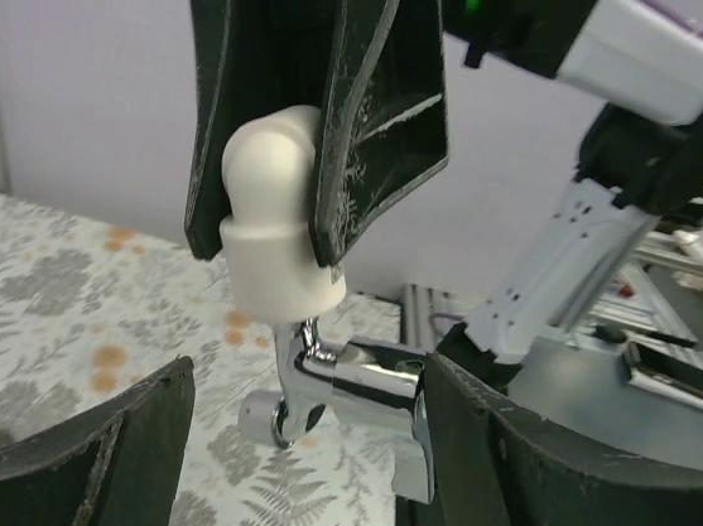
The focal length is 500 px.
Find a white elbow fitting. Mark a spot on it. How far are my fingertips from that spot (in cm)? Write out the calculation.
Where the fingertips would meet: pixel (307, 369), depth ~ 14.9 cm
White elbow fitting: pixel (269, 240), depth ~ 13.8 cm
Ahead = object depth - fingertip depth = 13.8 - 14.9 = -1.1 cm
Right of the fingertips ~ -1.0 cm
Down from the fingertips ~ -3.7 cm
Distance = sqrt(ahead**2 + right**2 + down**2) = sqrt((-1.1)**2 + (-1.0)**2 + (-3.7)**2) = 4.0 cm
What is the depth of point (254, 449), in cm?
54.5
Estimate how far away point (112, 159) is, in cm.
80.3
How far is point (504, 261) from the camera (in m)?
0.837
